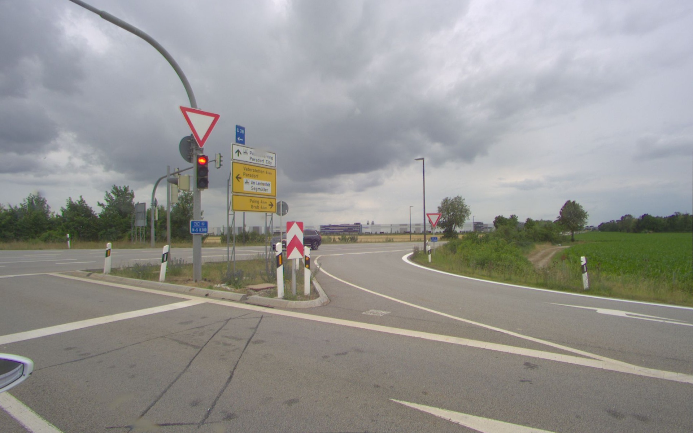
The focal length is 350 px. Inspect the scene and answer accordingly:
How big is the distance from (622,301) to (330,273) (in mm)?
8422

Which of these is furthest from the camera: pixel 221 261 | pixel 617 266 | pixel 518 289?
pixel 617 266

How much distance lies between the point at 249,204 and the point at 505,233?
4554 centimetres

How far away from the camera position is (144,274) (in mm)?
10317

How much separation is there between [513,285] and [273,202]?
9.02m

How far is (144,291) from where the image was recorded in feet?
27.7

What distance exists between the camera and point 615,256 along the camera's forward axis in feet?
110

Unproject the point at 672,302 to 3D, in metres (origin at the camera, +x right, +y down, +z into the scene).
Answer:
(7.82, 1.85, 8.53)

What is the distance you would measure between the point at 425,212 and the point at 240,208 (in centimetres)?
1686

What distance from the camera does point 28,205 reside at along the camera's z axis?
37.6 m

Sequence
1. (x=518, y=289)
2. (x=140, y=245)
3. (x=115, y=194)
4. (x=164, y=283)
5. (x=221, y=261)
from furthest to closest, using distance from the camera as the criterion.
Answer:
(x=115, y=194) → (x=140, y=245) → (x=221, y=261) → (x=518, y=289) → (x=164, y=283)

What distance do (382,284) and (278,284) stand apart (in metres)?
3.34

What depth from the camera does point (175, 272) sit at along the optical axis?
36.1 ft

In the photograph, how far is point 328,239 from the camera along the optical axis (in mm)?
54453

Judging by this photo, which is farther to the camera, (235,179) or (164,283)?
(235,179)

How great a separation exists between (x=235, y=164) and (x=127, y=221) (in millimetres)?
33799

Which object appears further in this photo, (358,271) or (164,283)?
(358,271)

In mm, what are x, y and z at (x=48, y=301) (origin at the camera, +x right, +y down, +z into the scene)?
(-6031, 1532, 7160)

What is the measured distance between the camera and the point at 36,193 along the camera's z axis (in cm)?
3827

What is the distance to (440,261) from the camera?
21.3 meters

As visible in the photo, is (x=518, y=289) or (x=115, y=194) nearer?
(x=518, y=289)

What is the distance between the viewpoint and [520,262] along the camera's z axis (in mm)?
18108

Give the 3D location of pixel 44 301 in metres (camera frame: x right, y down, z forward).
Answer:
(-6.20, 1.54, 7.27)
